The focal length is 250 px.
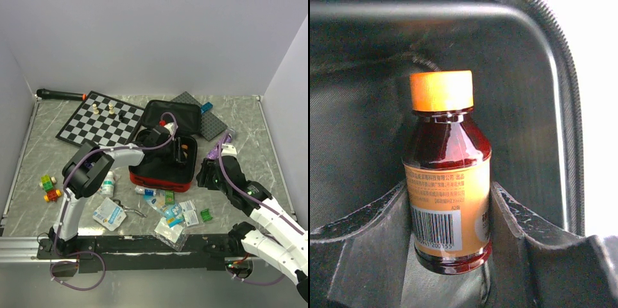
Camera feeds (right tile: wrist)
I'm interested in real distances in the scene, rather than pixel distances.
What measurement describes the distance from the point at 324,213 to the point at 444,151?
75 mm

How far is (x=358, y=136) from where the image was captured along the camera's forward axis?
13.4cm

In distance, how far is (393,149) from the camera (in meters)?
0.148

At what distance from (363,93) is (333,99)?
0.016 meters

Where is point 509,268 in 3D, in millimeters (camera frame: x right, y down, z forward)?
(15, 37, 81)

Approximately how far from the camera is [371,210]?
0.094 metres

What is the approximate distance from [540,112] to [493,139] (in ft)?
0.112

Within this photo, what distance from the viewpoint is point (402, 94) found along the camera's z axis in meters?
0.148

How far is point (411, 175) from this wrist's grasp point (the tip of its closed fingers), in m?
0.040

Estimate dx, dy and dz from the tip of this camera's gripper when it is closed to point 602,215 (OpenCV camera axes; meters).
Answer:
(0.236, 0.084, 0.263)

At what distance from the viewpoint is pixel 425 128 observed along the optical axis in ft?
0.364

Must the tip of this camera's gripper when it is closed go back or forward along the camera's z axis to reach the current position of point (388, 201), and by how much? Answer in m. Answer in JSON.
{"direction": "back", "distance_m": 0.045}

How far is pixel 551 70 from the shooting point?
0.378 ft

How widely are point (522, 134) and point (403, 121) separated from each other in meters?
0.070

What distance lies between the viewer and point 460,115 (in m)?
0.110

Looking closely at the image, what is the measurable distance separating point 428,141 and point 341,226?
0.156 feet

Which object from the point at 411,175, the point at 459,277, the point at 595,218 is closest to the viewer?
the point at 411,175

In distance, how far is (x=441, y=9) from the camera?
84mm

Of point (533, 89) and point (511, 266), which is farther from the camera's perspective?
point (533, 89)

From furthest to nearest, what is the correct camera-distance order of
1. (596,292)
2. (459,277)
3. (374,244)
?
1. (459,277)
2. (374,244)
3. (596,292)

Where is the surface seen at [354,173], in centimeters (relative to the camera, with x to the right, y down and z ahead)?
(-5.9, 1.1, 13.5)

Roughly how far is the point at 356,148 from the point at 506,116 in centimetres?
8.4

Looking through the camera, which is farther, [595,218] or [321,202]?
[595,218]

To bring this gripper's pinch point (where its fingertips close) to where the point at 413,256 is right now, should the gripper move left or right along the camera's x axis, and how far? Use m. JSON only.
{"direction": "left", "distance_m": 0.026}

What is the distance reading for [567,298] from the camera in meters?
0.046

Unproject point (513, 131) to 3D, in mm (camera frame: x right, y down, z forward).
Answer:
(28, -13, 142)

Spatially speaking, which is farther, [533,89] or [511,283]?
[533,89]
